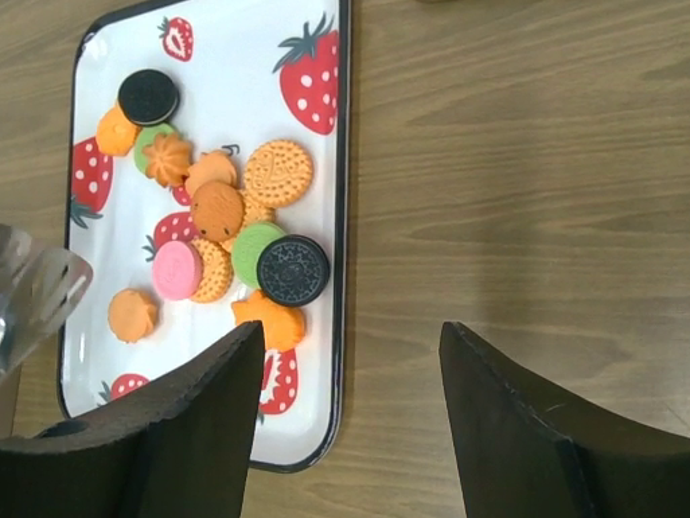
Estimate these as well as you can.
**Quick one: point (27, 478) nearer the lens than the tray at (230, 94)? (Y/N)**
Y

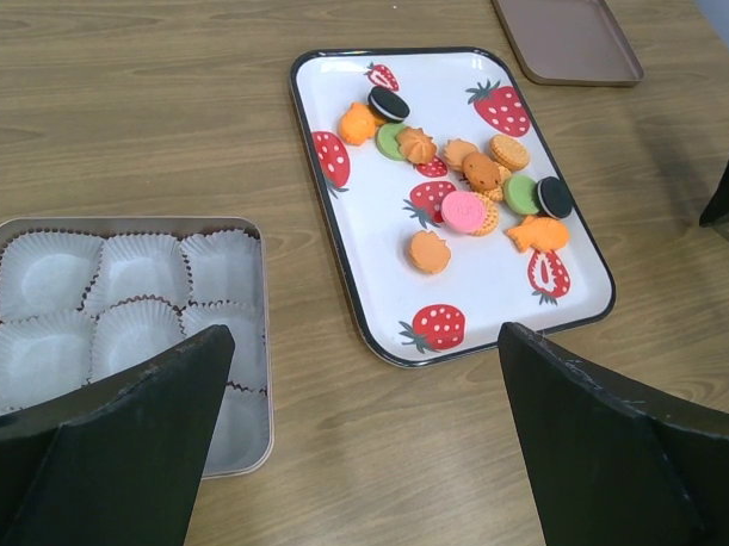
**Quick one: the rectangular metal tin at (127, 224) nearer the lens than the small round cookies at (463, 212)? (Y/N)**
Y

